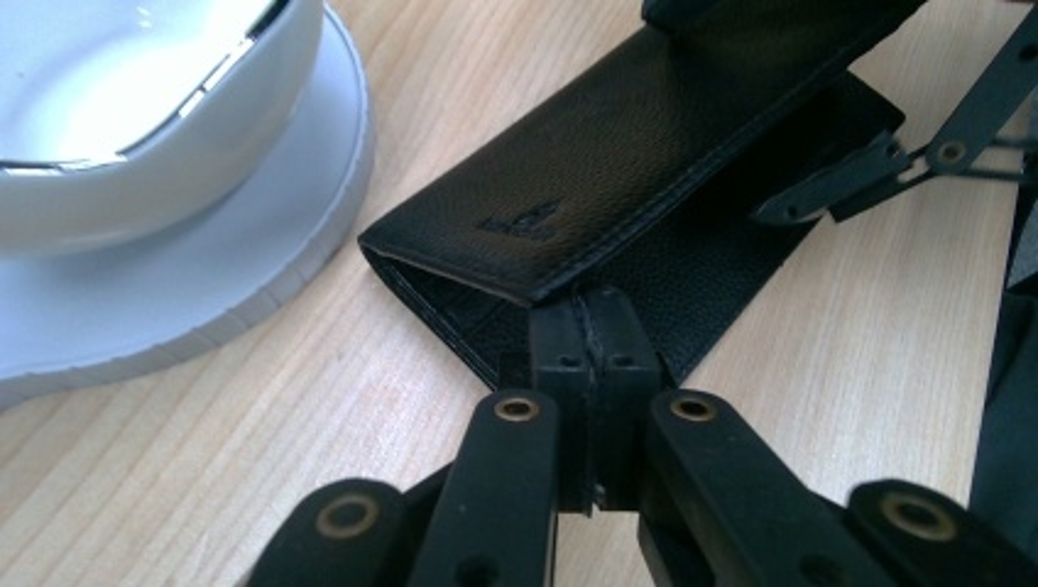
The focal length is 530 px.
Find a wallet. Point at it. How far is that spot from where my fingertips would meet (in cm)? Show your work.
Where the fingertips would meet: pixel (564, 329), depth ≈ 11.4 cm
Wallet: pixel (610, 191), depth ≈ 11.5 cm
Ahead = object depth − fingertip depth = 11.5 − 11.4 = 0.1 cm
Right of the fingertips ≈ 1.0 cm
Down from the fingertips ≈ -3.0 cm
Distance = √(ahead² + right² + down²) = √(0.1² + 1.0² + (-3.0)²) = 3.2 cm
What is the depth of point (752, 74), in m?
0.143
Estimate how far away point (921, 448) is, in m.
0.167
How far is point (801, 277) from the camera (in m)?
0.186
